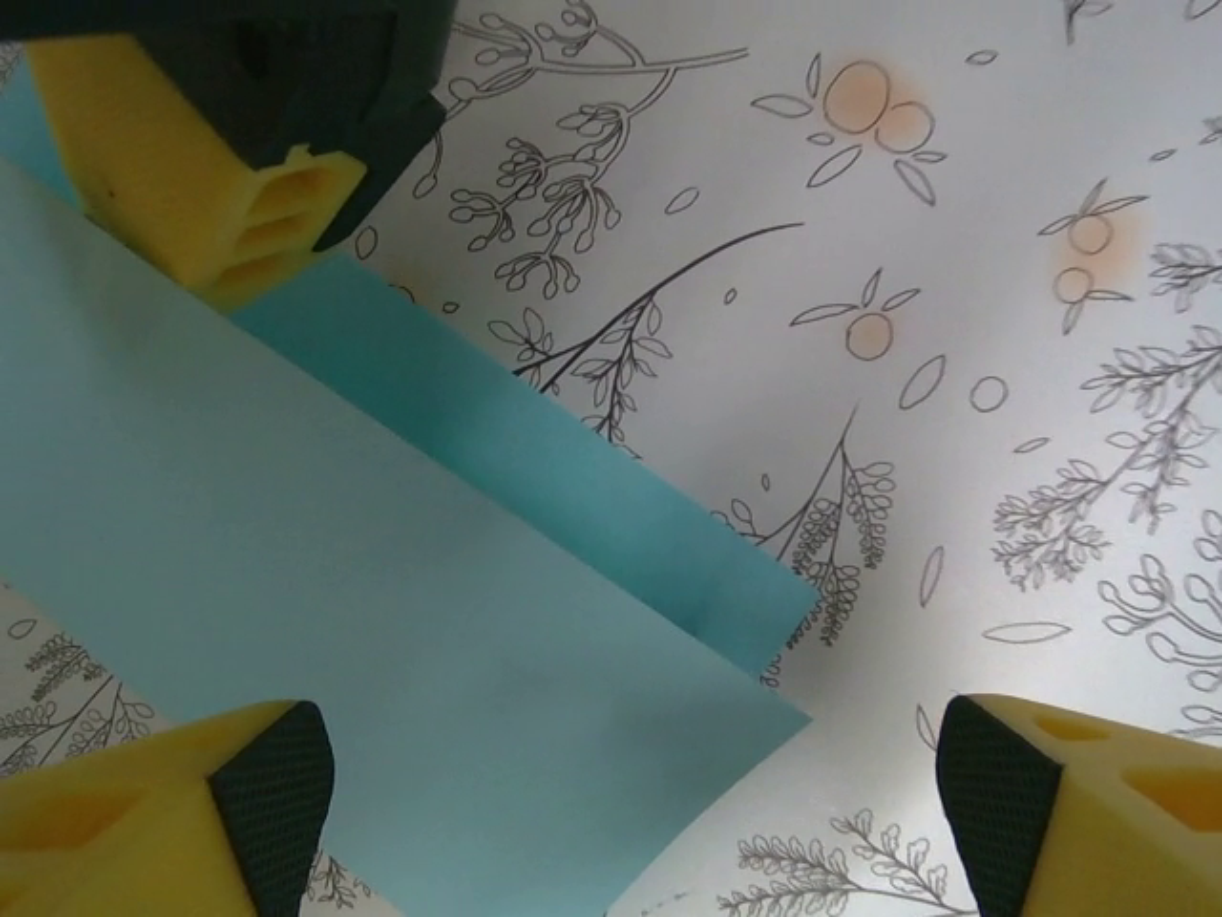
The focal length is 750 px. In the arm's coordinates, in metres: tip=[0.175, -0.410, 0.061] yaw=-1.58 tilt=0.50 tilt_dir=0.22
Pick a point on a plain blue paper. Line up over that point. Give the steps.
Plain blue paper: pixel (371, 344)
Where the gripper would land: (660, 652)
Gap right in the picture ≈ -0.056 m
Gap up in the picture ≈ 0.059 m
Picture right, in the arm's axes = (cos(yaw), sin(yaw)) = (cos(-1.58), sin(-1.58)) = (-0.009, -1.000)
Picture up, in the arm's axes = (-sin(yaw), cos(yaw)) = (1.000, -0.009)
Move = gap right · picture right + gap up · picture up = -0.056 · (-0.009, -1.000) + 0.059 · (1.000, -0.009) = (0.060, 0.055) m
New position = tip + move = (0.175, -0.410) + (0.060, 0.055) = (0.235, -0.355) m
Length of the move = √(0.060² + 0.055²) = 0.081 m
Lined up before the move (within 0.02 m)? 0.081 ≥ 0.02, so no
